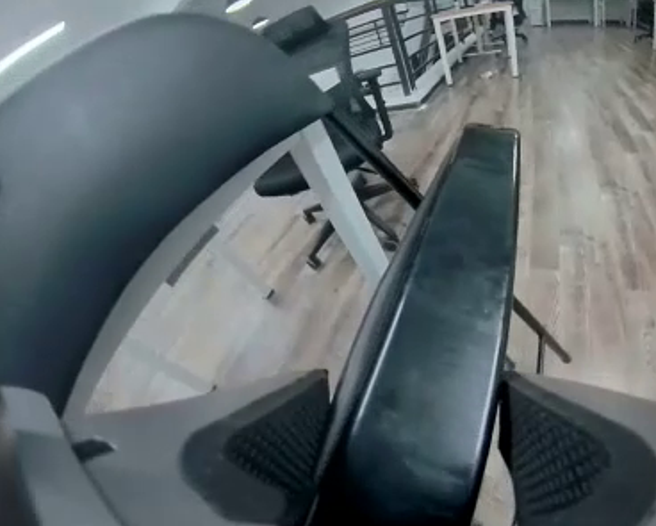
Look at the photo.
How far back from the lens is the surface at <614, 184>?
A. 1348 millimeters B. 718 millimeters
B
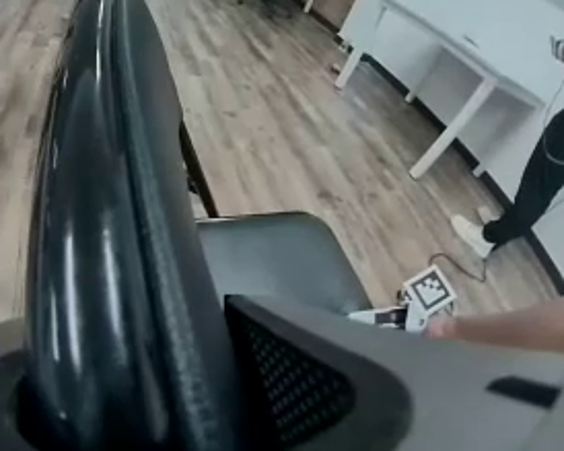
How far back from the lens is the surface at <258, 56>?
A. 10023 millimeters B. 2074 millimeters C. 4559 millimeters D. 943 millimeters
B
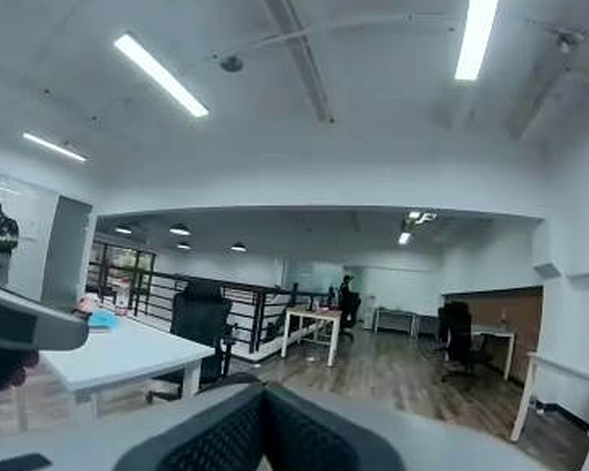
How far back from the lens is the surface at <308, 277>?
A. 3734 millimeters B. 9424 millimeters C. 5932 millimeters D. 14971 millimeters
C
